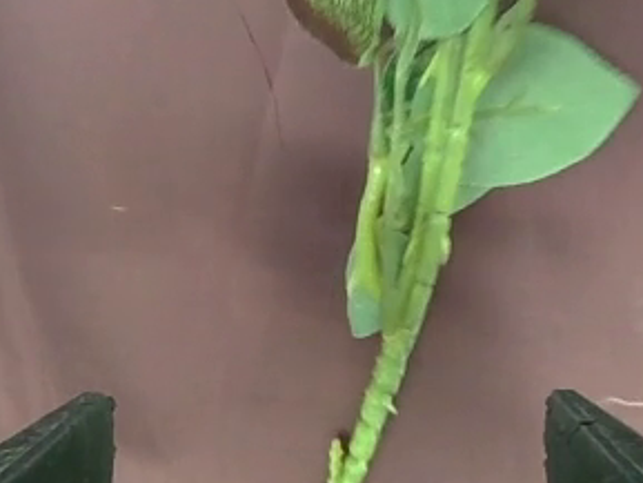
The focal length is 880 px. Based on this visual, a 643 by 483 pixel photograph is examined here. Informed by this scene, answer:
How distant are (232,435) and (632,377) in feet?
0.310

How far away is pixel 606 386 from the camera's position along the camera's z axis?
0.627 ft

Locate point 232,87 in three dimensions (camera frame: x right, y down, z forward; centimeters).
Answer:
(-1.8, -3.2, 18.4)

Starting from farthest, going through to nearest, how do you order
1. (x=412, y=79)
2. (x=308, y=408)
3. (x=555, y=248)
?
(x=308, y=408)
(x=555, y=248)
(x=412, y=79)

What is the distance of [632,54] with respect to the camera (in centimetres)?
16.9

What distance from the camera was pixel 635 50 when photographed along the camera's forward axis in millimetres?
169

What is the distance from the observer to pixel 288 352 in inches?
7.91

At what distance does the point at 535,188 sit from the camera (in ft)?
0.592

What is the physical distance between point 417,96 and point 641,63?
4.6cm

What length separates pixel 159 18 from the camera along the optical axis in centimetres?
18.2

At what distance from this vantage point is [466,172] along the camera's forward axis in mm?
174

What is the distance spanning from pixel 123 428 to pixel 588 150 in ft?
0.417

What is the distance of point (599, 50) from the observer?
0.559 feet

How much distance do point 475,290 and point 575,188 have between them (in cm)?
3.1

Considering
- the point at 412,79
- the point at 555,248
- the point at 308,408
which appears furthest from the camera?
the point at 308,408

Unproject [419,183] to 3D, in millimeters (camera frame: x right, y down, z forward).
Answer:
(19, -11, 169)

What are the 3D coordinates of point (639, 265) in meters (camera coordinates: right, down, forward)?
(0.067, 0.005, 0.182)

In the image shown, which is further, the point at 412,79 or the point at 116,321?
the point at 116,321

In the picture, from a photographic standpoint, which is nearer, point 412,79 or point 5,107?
point 412,79

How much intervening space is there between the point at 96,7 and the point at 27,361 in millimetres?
86

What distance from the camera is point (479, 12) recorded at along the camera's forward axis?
0.482 feet
